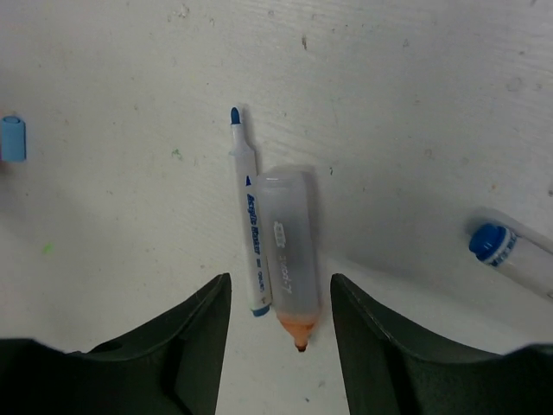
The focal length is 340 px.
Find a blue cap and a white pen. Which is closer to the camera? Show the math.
Blue cap: at (14, 149), depth ≈ 23.0 cm
White pen: at (243, 156), depth ≈ 15.8 cm
Depths: 15.8 < 23.0
Answer: white pen
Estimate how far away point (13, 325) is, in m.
0.366
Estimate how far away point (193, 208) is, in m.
0.192
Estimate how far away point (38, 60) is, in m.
0.198
